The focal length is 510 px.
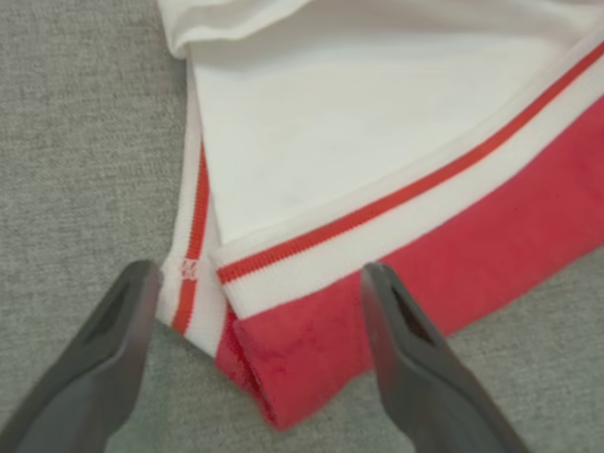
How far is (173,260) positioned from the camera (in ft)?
0.40

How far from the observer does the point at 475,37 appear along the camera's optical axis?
0.527 feet

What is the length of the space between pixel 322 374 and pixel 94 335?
0.185ft

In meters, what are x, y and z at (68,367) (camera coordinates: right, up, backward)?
(-0.037, -0.022, -0.075)

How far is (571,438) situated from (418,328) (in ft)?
0.26

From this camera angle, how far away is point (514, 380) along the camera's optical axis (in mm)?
138

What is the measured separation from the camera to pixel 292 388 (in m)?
0.12

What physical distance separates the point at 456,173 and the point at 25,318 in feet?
0.39

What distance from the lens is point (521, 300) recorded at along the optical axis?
0.480 feet

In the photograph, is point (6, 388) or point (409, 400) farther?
point (6, 388)

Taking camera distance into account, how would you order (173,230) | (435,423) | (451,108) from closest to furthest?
(435,423), (173,230), (451,108)

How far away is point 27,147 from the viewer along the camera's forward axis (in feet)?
0.41

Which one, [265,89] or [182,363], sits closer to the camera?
[182,363]

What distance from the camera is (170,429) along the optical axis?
0.11 m

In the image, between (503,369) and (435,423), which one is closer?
(435,423)

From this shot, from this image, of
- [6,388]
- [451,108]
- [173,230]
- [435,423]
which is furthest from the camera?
[451,108]

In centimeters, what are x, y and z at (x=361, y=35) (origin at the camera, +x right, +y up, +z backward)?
(1.7, 5.5, -15.1)

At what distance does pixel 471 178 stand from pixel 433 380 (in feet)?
0.26

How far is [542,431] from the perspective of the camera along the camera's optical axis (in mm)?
136

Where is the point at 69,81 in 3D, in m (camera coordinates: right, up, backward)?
(-0.065, 0.041, -0.136)

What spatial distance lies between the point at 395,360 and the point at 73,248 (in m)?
0.08

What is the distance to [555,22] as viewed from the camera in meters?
0.16

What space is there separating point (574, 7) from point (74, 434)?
0.584 ft
